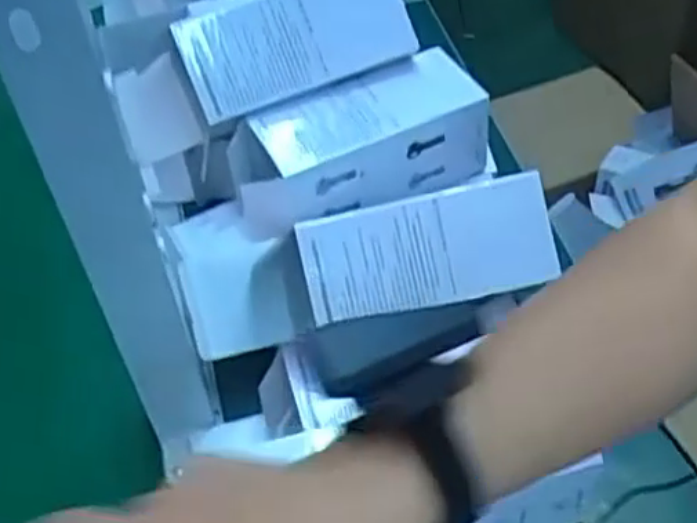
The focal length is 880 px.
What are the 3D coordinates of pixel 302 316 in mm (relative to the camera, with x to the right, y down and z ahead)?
(-31, 38, 602)

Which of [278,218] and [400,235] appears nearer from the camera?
[400,235]

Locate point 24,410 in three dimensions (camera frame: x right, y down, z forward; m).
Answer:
(-0.198, 0.091, 0.548)

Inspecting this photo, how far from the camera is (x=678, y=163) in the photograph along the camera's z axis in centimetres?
112.3

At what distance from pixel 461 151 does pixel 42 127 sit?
1.076 feet

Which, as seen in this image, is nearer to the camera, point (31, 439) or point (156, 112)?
point (31, 439)

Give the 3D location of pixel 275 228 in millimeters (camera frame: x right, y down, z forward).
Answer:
(-50, -23, 608)

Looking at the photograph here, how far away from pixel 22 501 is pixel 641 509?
0.395 m

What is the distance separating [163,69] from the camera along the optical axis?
0.629 m

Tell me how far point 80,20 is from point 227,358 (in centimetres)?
28.7

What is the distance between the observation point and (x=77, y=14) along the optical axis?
36.9cm

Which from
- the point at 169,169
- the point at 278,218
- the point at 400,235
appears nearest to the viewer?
the point at 400,235

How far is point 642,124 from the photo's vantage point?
1.285m

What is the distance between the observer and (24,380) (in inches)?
21.38

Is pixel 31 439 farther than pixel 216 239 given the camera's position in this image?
No

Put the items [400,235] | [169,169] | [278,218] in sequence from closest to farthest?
[400,235]
[278,218]
[169,169]

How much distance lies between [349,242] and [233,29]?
16.2cm

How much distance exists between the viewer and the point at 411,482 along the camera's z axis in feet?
1.086

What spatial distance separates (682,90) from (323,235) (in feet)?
2.702

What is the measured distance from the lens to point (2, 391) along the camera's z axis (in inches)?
21.43

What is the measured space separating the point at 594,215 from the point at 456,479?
847 mm

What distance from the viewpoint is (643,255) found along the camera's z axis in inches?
14.92

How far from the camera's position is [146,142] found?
2.211ft
